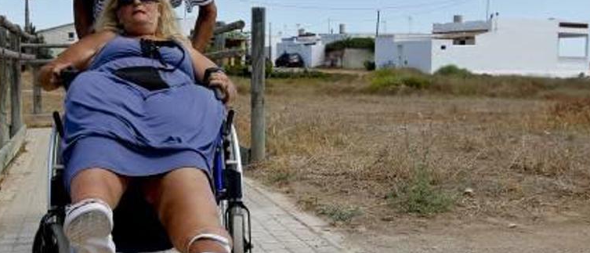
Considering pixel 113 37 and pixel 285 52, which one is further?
pixel 285 52

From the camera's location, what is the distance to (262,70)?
7.01 m

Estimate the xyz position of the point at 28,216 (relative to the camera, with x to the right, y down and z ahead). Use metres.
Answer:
(-1.74, 0.59, 4.75)

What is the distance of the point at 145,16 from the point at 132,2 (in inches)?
3.3

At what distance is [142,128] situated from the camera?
274 centimetres

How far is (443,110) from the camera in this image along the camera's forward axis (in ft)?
58.6

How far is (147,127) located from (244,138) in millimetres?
6077

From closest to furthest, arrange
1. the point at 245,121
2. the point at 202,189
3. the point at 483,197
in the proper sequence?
the point at 202,189, the point at 483,197, the point at 245,121

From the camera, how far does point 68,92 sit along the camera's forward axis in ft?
9.42

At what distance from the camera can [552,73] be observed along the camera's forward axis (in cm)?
6135

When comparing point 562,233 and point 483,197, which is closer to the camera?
point 562,233

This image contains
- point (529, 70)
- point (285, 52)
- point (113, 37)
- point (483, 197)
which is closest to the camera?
point (113, 37)

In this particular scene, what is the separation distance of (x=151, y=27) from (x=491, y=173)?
388cm

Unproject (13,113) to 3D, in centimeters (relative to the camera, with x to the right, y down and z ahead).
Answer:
(-300, -13, 770)

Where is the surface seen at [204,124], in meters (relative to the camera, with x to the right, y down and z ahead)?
(-0.36, -0.01, 2.90)

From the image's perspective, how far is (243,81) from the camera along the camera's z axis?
2333 cm

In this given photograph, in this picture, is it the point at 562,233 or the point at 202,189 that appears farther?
the point at 562,233

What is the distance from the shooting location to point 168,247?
2910 mm

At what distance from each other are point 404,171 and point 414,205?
950mm

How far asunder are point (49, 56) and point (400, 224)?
9.62 metres

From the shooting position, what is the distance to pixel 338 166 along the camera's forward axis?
6451 mm

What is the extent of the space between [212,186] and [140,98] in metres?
0.45

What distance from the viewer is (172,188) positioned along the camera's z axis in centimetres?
263
